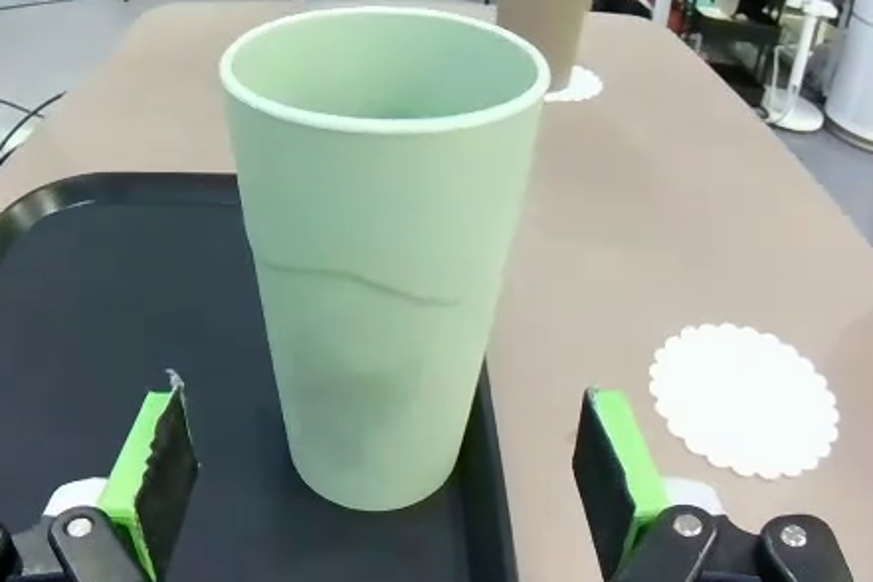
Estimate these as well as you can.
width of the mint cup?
7.0 cm
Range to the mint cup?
15.1 cm
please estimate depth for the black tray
35.4 cm
